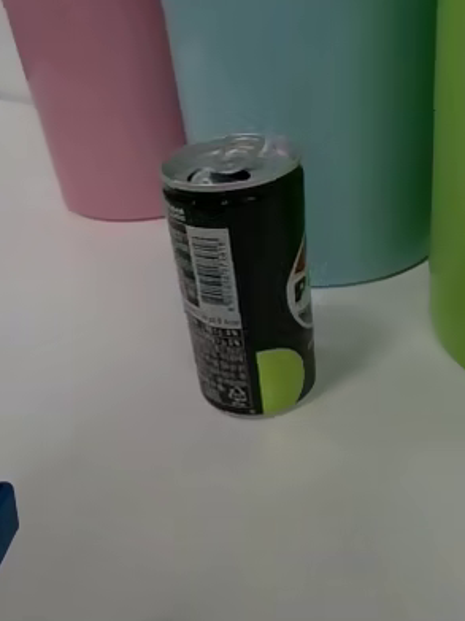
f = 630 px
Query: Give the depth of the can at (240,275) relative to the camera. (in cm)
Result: 21.9 cm
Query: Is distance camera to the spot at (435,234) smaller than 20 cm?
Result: no
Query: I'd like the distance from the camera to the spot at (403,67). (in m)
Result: 0.280 m
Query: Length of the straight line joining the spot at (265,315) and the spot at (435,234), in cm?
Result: 9.3 cm
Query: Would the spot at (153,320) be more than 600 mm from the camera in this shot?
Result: no
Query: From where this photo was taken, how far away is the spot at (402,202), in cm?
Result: 31.8 cm
